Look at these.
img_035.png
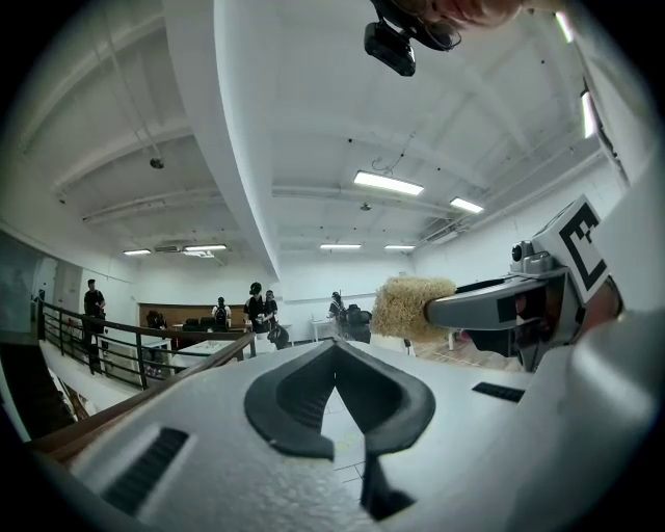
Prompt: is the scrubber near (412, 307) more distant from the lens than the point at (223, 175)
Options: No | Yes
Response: No

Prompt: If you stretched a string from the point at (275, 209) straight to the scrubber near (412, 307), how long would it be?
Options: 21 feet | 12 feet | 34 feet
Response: 12 feet

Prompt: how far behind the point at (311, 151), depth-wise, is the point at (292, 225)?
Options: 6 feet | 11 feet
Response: 6 feet

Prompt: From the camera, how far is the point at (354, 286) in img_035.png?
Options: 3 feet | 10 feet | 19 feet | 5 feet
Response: 19 feet

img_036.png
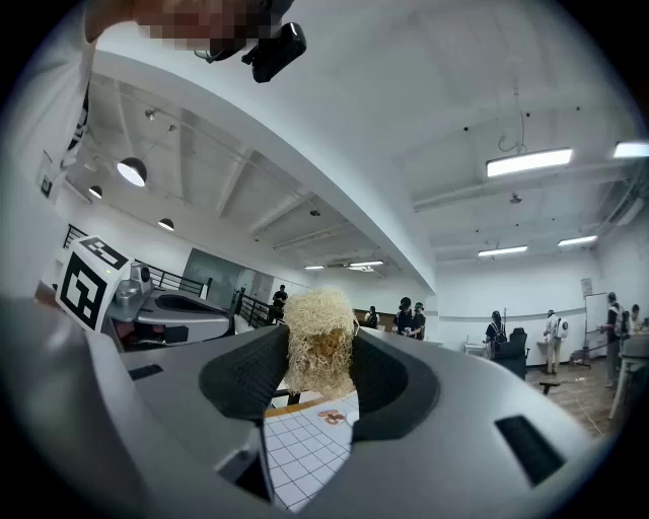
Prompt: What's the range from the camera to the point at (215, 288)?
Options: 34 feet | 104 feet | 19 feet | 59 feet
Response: 19 feet

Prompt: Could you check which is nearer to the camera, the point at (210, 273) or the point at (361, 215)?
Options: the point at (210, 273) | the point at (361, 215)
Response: the point at (361, 215)

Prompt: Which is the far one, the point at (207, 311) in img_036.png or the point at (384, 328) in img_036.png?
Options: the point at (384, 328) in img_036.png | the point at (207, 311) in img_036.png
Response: the point at (384, 328) in img_036.png

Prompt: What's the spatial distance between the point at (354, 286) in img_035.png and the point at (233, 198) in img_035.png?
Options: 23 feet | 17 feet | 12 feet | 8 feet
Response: 17 feet

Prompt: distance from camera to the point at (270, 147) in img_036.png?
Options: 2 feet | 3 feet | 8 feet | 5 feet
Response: 3 feet

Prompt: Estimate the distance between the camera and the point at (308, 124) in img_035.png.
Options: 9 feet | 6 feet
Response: 6 feet

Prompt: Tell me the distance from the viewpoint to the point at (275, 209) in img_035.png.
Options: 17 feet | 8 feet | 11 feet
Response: 11 feet

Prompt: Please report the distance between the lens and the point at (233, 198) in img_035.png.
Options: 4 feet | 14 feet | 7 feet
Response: 4 feet

